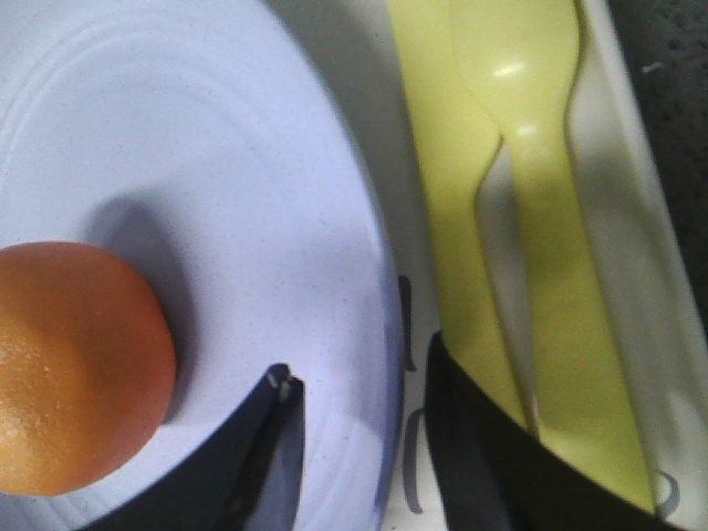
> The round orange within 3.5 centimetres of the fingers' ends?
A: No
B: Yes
A
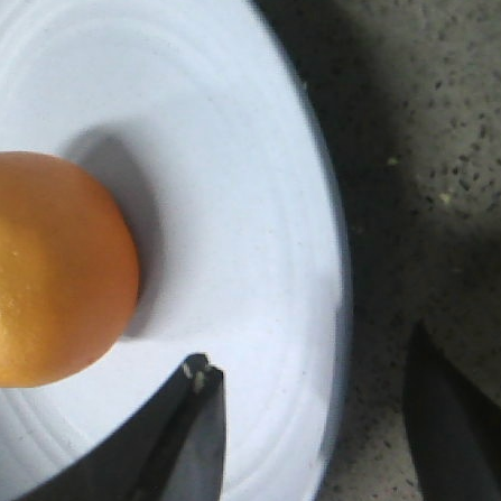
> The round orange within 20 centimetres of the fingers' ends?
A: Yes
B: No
A
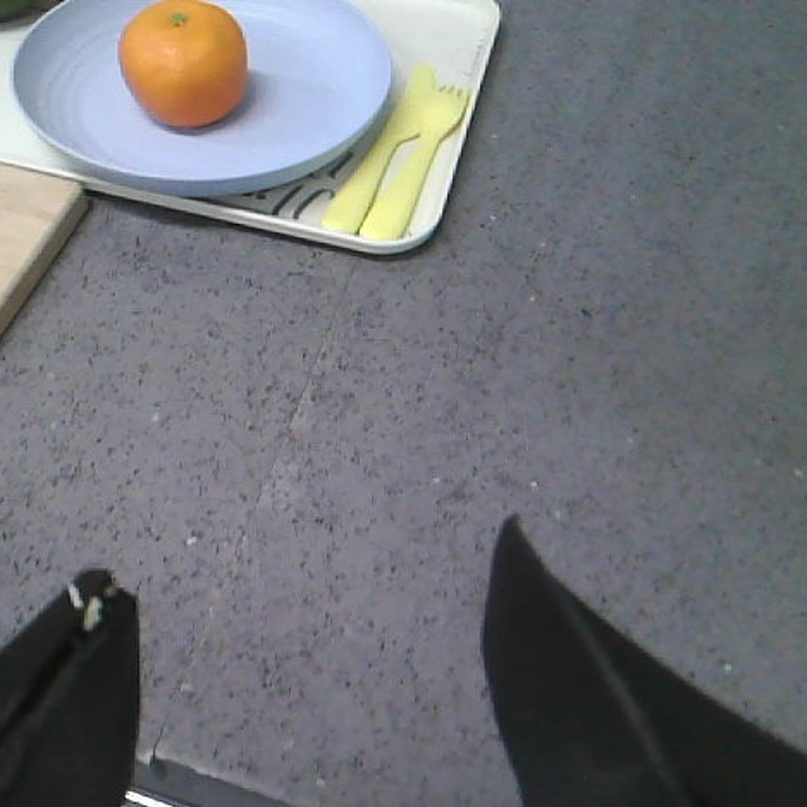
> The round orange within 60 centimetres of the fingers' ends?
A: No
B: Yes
B
